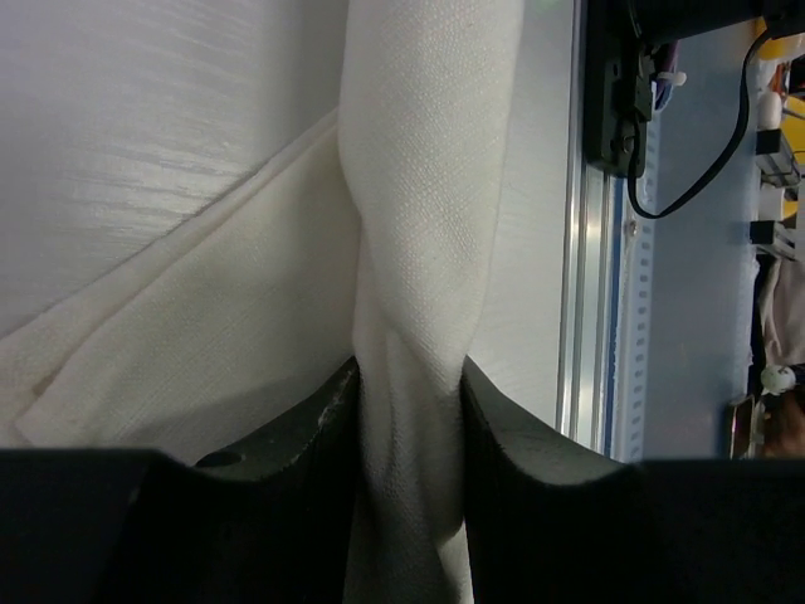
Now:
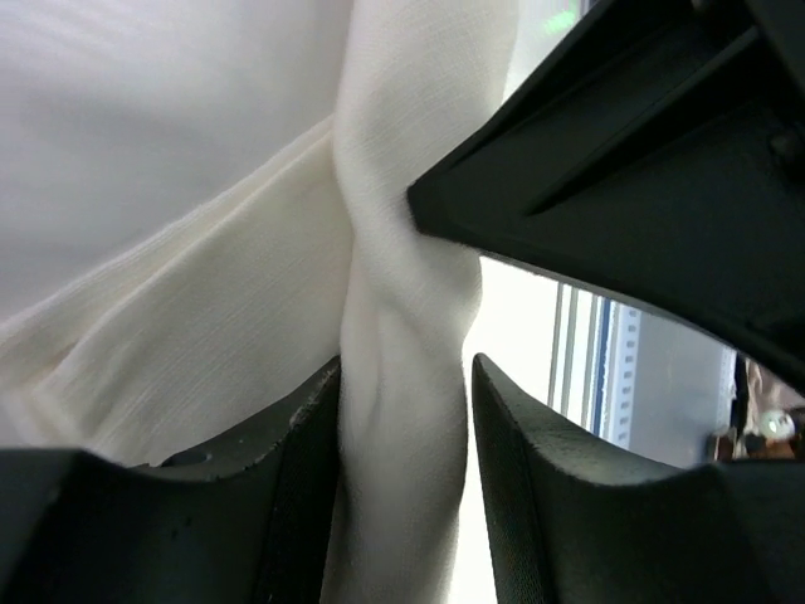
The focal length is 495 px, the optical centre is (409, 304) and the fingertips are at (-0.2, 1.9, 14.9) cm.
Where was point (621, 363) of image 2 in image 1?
[633, 338]
